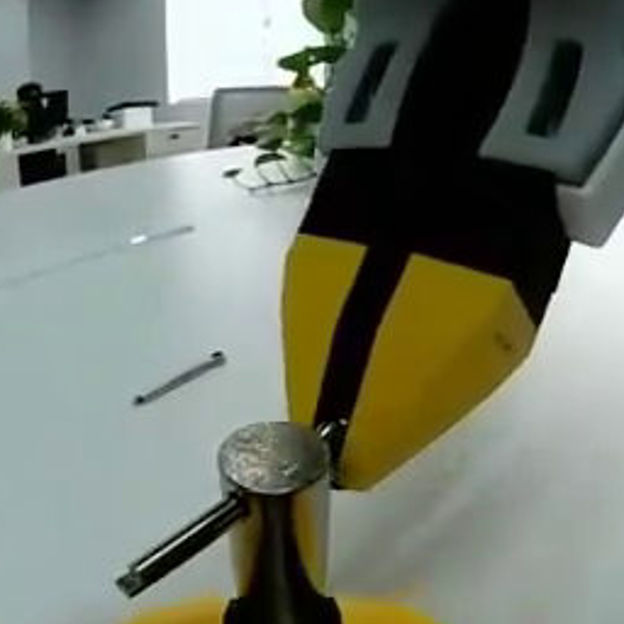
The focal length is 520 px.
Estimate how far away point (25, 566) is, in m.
0.14
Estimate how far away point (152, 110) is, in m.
3.50
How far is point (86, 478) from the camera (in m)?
0.18
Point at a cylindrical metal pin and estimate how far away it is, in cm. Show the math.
Position in the image: (274, 466)
Endpoints: (232, 553), (325, 553)
Size in pixels = 325 - 232 = 93 px
Real size ~ 1.7 cm
Distance = focal length * real size / size in pixels = 520 * 1.7 / 93 = 9.5 cm
